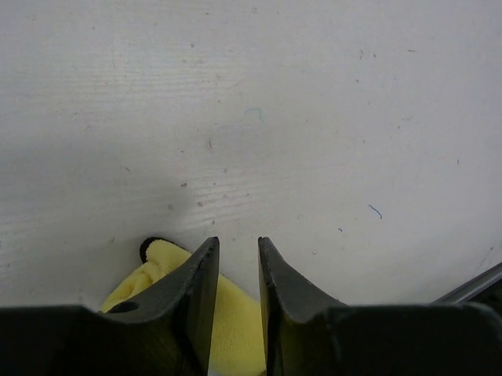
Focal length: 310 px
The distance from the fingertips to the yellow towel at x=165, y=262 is 4.8 centimeters.
